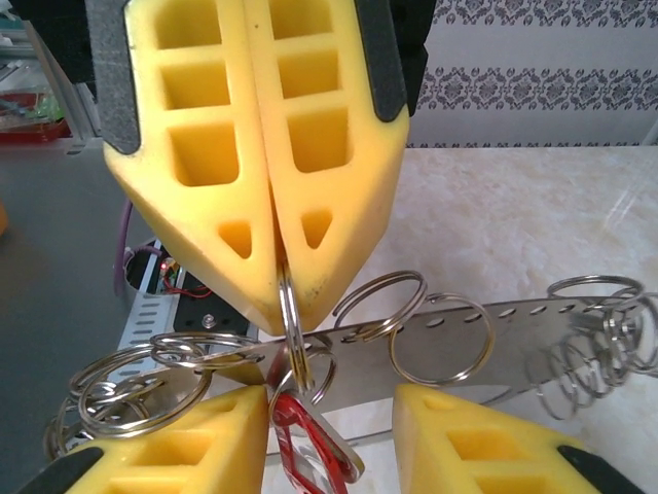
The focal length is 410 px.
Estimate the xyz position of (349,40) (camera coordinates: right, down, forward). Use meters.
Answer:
(0.003, -0.036, 0.069)

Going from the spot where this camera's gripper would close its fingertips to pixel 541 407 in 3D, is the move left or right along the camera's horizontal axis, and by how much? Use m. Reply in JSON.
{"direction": "right", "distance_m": 0.182}

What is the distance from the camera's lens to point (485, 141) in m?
0.735

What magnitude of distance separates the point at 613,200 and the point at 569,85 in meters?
0.232

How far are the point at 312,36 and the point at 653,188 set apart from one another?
717mm

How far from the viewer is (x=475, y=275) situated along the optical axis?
0.456m

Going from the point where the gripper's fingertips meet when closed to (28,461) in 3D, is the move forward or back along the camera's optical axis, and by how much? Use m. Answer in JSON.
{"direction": "forward", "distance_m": 0.208}

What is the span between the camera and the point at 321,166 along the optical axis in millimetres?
76

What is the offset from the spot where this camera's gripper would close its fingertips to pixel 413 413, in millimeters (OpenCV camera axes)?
(15, -5, -18)

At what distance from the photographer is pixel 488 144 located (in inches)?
29.16

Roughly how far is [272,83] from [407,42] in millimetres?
67

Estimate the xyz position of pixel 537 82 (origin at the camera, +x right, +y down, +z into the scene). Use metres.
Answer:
(0.346, -0.280, 0.667)

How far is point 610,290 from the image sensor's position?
1.467ft

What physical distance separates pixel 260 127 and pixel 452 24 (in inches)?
25.41

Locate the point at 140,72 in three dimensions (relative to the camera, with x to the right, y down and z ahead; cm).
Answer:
(-3.1, -2.9, 6.5)

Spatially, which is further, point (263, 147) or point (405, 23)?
point (405, 23)

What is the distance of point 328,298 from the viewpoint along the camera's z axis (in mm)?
70

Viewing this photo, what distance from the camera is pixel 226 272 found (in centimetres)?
6.3

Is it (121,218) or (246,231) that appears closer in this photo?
(246,231)

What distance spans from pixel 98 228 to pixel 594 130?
832mm

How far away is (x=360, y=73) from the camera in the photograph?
0.069m

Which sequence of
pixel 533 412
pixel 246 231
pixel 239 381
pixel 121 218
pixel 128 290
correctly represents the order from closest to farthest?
pixel 246 231, pixel 239 381, pixel 533 412, pixel 128 290, pixel 121 218

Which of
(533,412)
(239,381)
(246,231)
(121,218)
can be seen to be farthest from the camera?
(121,218)

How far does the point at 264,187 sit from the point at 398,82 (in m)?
0.029

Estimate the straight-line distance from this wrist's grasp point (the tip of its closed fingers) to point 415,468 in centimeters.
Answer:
2.6

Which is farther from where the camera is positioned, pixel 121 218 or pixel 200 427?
pixel 121 218

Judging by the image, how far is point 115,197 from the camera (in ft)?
1.751
